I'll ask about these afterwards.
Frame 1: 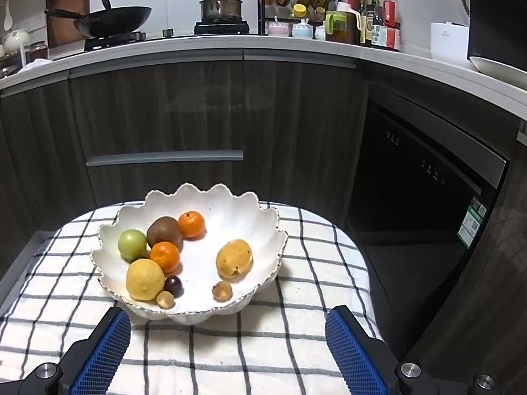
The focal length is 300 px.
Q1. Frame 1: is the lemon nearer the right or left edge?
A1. left

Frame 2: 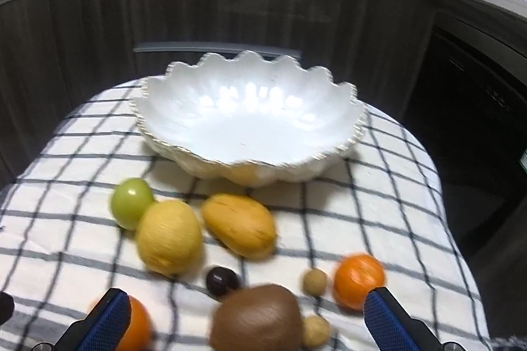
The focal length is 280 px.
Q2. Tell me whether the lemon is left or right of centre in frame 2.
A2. left

